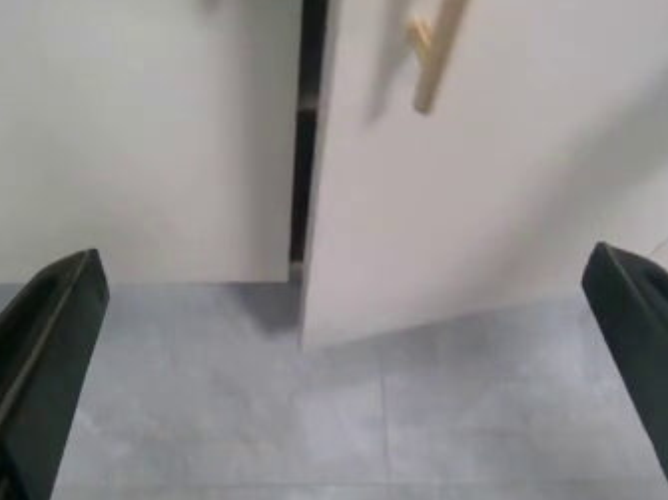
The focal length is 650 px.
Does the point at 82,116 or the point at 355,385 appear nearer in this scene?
the point at 82,116

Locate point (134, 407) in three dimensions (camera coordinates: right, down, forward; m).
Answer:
(-0.246, 0.194, 0.784)

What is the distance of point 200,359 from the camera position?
32.43 inches

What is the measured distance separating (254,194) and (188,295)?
0.32 m

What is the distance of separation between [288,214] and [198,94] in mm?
189

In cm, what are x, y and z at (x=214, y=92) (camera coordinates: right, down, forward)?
(-8.5, -11.2, 46.9)

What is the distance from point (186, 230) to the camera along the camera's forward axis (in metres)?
0.65

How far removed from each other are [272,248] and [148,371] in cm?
25.4

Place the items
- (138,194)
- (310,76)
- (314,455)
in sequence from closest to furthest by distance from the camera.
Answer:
(310,76) < (138,194) < (314,455)

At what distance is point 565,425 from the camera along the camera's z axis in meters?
0.83

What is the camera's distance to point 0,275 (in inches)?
27.53

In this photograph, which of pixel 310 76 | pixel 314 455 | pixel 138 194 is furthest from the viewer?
pixel 314 455

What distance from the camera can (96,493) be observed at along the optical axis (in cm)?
73.4

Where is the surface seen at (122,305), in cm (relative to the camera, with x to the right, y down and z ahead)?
(-27.9, 7.3, 84.7)

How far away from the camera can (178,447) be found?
769mm

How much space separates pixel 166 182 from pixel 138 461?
1.231ft

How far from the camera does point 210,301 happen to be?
2.831 ft

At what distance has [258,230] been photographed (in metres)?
0.66

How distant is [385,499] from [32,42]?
0.61 m

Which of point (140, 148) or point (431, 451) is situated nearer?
point (140, 148)

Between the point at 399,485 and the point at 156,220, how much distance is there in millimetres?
428

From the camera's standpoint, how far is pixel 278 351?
0.84 meters

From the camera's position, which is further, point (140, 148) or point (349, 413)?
point (349, 413)
